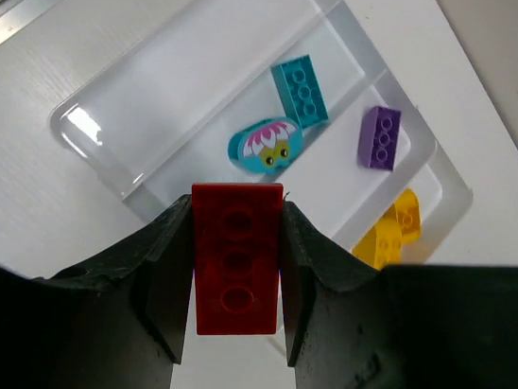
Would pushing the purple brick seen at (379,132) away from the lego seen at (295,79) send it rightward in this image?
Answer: yes
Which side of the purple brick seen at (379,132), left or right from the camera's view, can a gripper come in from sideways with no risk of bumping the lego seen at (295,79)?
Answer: right
